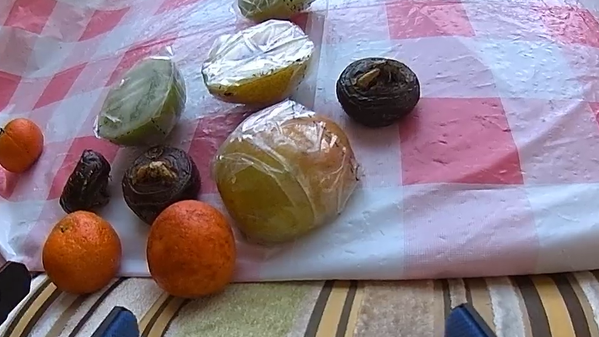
Given the plastic-wrapped green fruit near (286, 171) and the small orange near (192, 254), the object that is smaller in reality is the small orange.
The plastic-wrapped green fruit near (286, 171), as compared with the small orange near (192, 254), is found further to the right in the image.
The vertical direction in the picture that takes the small orange near (192, 254) to the plastic-wrapped green fruit near (286, 171) is up.
